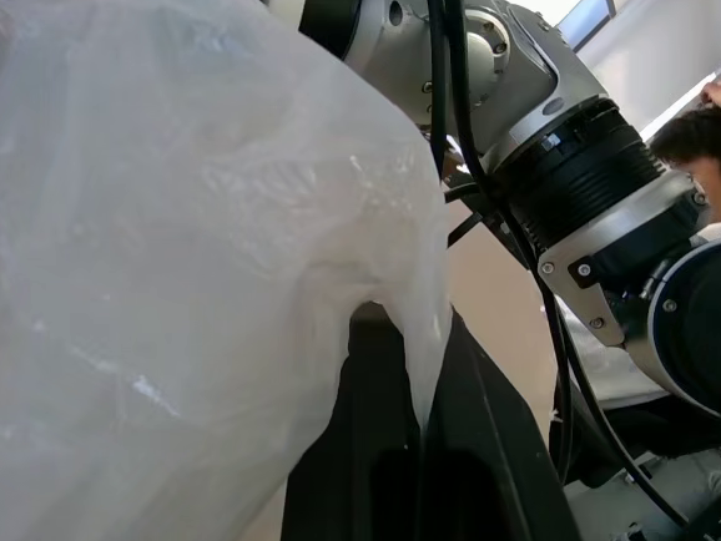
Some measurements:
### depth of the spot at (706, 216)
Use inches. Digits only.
7.6

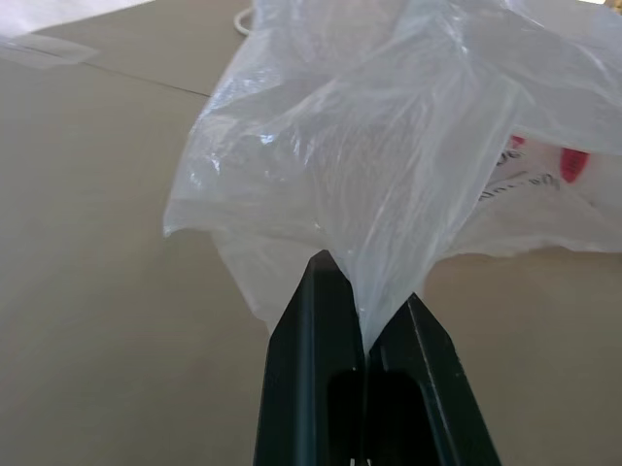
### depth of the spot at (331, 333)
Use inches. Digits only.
2.4

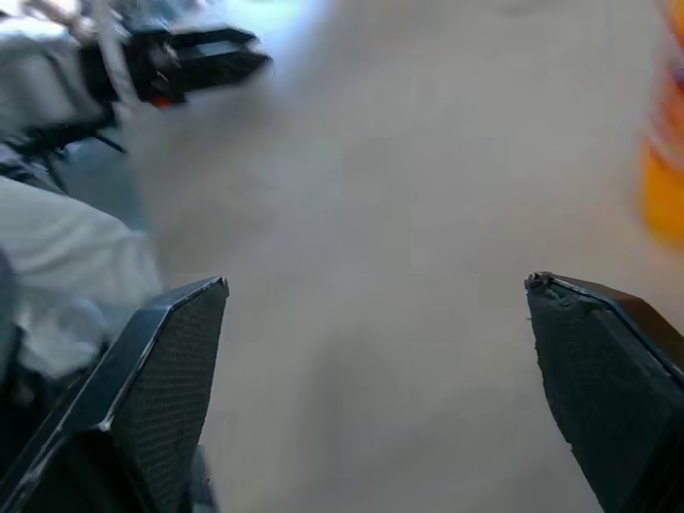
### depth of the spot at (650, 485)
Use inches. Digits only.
2.4

